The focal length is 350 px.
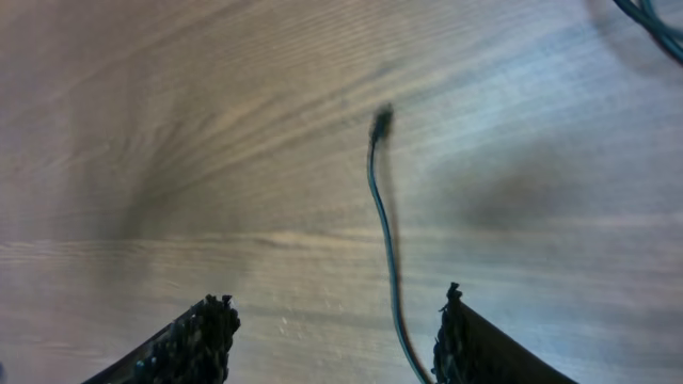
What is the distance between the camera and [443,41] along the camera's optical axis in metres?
0.231

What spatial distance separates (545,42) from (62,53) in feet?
1.812

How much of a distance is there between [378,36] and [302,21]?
0.069 meters

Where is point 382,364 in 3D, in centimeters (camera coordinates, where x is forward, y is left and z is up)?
(28.0, -3.6, -14.1)

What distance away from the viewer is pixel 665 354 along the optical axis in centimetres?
19.5

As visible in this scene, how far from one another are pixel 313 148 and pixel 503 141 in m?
0.143

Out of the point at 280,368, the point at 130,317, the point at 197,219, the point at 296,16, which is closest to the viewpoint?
the point at 296,16

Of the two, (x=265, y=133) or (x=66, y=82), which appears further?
(x=66, y=82)

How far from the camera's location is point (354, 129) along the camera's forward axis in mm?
268

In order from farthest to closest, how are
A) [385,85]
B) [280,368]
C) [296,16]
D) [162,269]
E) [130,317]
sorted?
[130,317]
[162,269]
[280,368]
[296,16]
[385,85]

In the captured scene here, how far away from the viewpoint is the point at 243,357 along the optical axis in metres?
0.354

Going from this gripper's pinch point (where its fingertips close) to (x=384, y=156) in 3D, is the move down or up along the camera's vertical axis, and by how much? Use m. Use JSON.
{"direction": "up", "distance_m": 0.060}

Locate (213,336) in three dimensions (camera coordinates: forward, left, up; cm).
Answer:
(8.2, 3.0, -3.5)

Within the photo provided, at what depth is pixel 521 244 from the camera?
0.732ft

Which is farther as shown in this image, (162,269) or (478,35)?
(162,269)

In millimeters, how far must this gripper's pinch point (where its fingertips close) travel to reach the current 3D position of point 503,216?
171

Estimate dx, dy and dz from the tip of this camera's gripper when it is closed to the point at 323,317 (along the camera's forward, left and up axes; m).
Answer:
(0.207, 0.013, -0.076)

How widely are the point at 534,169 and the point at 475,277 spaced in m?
0.082

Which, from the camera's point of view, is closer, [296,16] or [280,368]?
[296,16]

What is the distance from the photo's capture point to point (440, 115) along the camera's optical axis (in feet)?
0.779

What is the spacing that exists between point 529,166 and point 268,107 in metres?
0.210

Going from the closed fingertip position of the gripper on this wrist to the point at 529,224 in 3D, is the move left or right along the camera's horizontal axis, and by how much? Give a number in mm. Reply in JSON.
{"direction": "right", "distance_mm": 122}

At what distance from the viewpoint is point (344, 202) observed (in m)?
0.280

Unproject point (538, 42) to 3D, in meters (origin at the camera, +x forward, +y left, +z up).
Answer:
(0.206, -0.120, 0.089)

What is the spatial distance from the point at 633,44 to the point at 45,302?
780 mm

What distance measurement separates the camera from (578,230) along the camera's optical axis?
0.681 ft

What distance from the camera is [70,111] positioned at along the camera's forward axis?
45.7 centimetres
